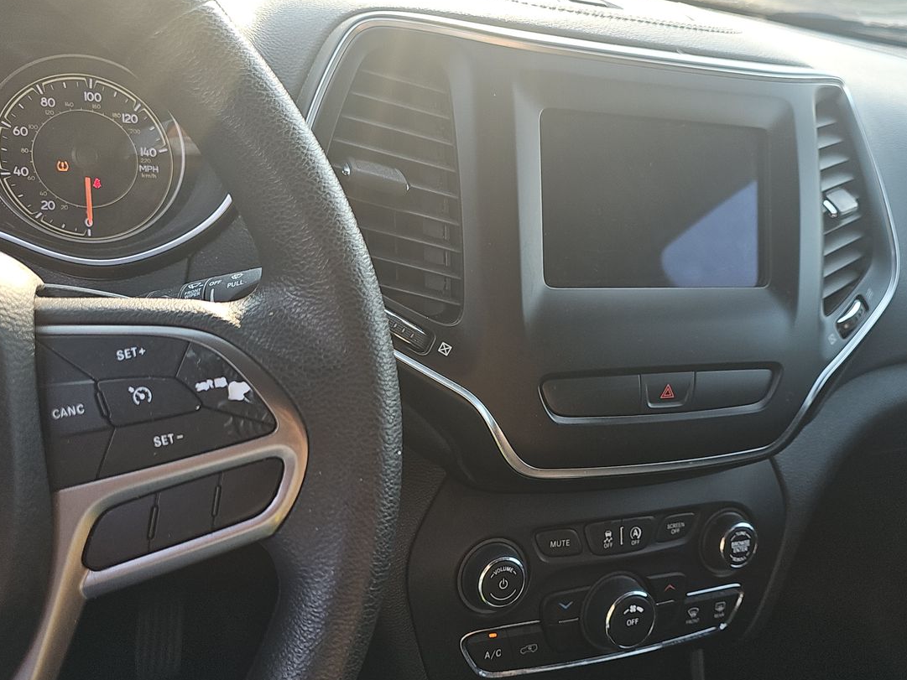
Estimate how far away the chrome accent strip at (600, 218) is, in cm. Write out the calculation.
Edges: (357, 221), (893, 225)
Actual size ≈ 31.6 cm
Size in pixels = √((893 − 357)² + (225 − 221)²) = 536 px
Focal length ≈ 890 px
Depth = focal length × actual size / size in pixels = 890 × 31.6 / 536 = 52.5 cm
